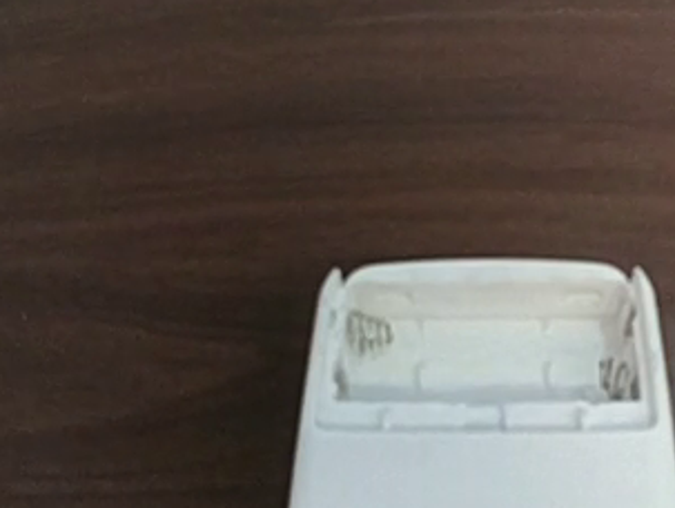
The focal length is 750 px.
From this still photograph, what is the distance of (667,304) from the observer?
14.3 centimetres

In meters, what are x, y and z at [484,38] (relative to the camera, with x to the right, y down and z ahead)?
(0.037, -0.057, 0.188)

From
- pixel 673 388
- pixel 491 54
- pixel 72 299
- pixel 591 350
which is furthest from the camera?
pixel 491 54

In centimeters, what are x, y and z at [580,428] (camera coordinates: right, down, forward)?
(3.3, 2.4, 9.6)

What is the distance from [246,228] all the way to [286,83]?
0.043 m

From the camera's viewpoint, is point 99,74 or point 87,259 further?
point 99,74

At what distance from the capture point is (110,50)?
0.204m

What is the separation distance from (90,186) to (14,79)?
0.055 metres

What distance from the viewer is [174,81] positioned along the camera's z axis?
19.3cm

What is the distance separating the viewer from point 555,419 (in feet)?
0.321

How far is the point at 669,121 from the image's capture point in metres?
0.167

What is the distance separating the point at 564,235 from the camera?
154 mm

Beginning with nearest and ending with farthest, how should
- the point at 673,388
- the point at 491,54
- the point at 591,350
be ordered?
the point at 591,350, the point at 673,388, the point at 491,54

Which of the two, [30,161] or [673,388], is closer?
[673,388]

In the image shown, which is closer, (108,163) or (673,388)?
(673,388)

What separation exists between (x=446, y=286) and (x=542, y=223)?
0.047 m

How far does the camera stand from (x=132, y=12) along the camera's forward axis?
0.212 meters

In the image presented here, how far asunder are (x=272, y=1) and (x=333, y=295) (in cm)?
11.6

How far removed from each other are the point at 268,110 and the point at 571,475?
122mm

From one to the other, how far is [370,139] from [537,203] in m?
0.042

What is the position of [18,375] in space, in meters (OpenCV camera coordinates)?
(-0.071, 0.026, 0.155)

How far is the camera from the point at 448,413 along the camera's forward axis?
0.102 meters

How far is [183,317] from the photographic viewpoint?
6.16 inches
